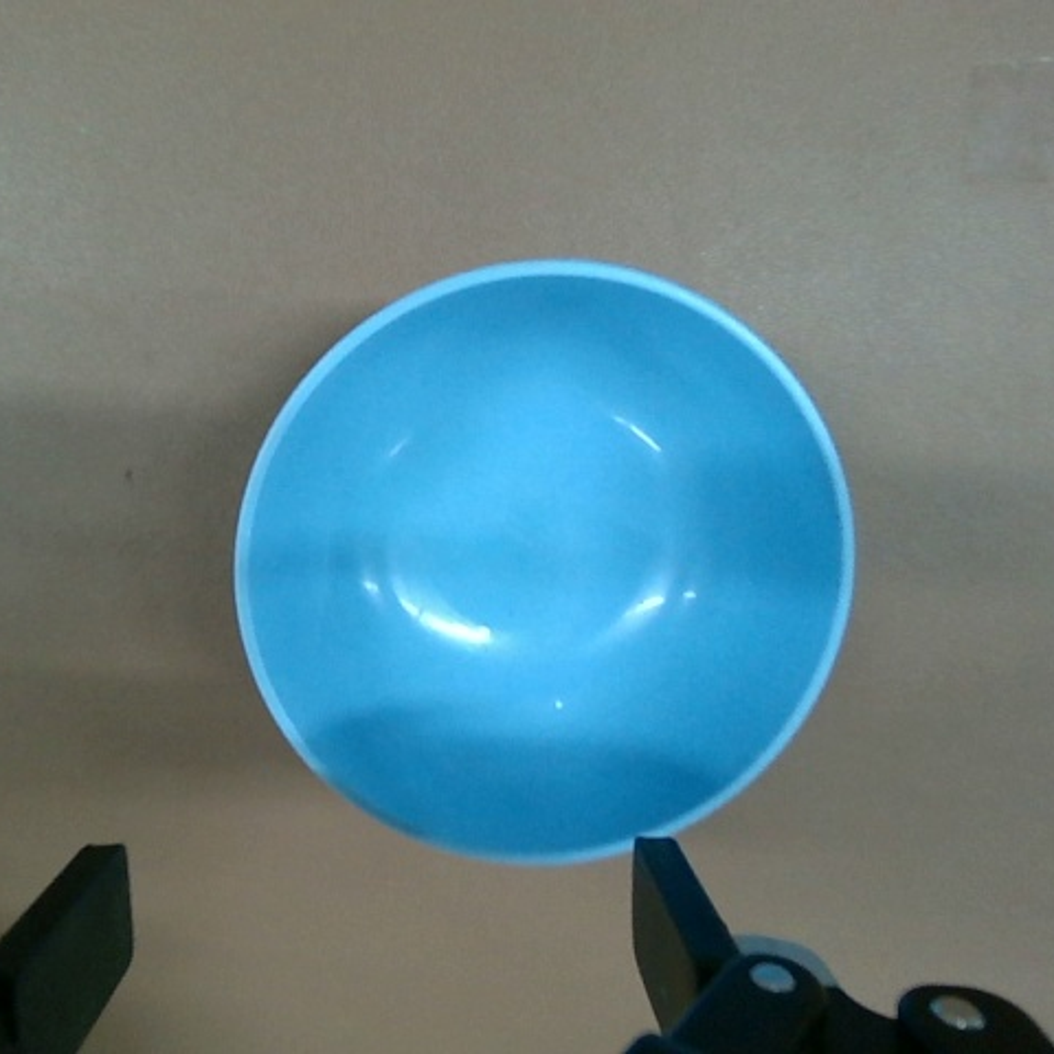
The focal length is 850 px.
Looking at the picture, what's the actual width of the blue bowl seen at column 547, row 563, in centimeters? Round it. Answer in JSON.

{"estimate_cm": 13}

